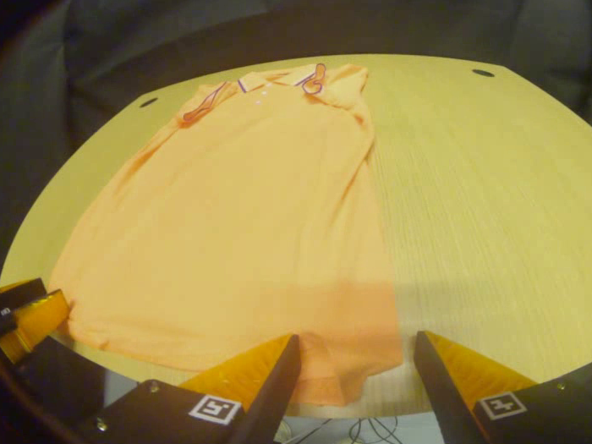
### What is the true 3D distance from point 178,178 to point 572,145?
52.2 cm

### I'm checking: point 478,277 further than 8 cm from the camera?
yes

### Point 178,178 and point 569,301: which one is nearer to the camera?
point 569,301

